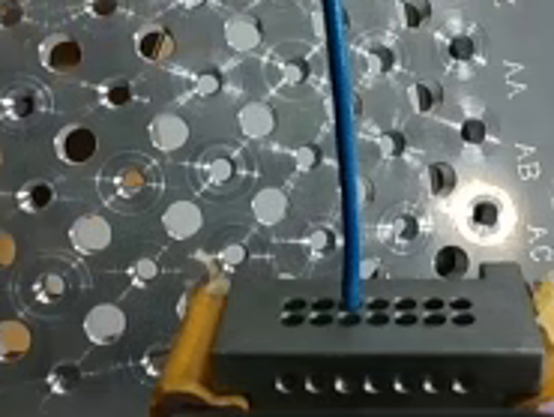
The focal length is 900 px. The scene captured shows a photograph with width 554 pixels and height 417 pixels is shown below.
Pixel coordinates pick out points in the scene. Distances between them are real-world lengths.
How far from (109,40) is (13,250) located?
50mm

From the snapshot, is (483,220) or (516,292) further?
(483,220)

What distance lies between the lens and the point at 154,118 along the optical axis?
20.4 centimetres

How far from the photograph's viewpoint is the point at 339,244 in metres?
0.21

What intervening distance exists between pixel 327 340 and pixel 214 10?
0.384ft

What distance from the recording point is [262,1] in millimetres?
206

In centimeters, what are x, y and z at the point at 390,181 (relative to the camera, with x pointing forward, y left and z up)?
(20.9, -2.7, 0.6)

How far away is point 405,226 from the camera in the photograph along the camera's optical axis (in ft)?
0.69

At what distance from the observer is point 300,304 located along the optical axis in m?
0.12

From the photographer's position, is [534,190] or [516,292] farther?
[534,190]

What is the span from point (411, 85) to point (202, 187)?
0.05 metres

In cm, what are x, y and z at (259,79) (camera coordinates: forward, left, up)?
(20.6, 0.4, 2.9)

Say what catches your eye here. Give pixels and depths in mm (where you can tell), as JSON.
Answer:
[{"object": "blue cable", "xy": [333, 73]}, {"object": "connector", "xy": [384, 322], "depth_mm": 109}]

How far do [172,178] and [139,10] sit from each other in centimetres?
3.8

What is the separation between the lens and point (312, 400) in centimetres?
10.6

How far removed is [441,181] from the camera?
21.3 cm

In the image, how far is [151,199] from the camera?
0.20 metres
